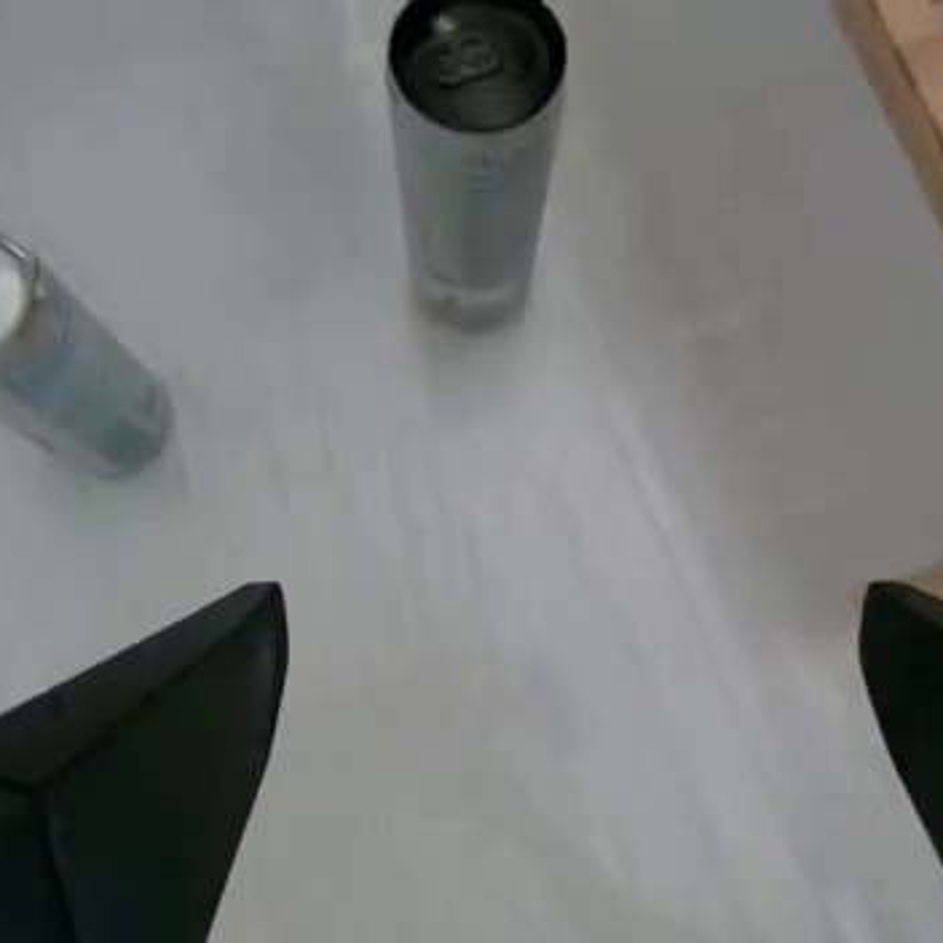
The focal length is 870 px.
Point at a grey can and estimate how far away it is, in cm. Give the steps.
Location: (480, 162)
Opposite edges: (397, 166), (550, 166)
Apparent size = 550 - 397 = 153 px
True size: about 5.2 cm
Distance = focal length * true size / apparent size = 870 * 5.2 / 153 = 29.6 cm
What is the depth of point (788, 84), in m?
0.444
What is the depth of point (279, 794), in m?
0.365
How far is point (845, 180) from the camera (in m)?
0.434
